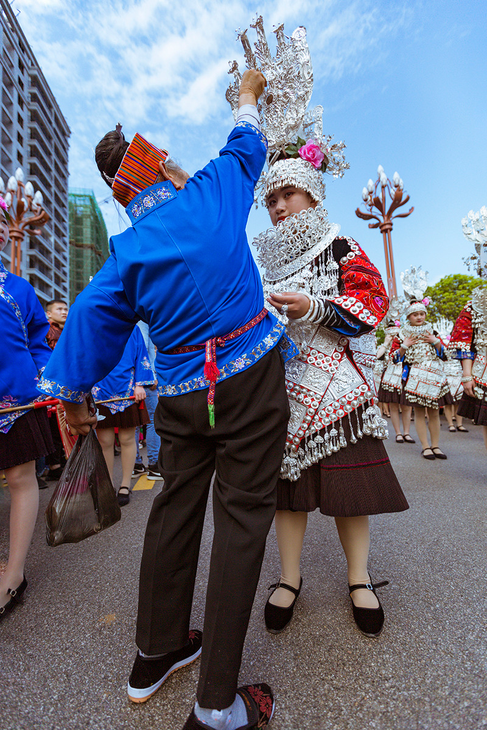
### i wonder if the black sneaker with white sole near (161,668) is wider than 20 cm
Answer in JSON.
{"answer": false}

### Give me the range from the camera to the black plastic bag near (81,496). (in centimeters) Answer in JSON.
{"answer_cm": 129.8}

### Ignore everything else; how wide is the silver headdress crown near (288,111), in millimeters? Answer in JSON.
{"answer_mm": 280}

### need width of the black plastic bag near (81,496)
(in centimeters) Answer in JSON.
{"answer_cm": 17.5}

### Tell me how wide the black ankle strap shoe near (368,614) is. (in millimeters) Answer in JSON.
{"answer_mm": 84}

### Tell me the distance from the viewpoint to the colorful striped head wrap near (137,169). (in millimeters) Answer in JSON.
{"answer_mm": 1080}

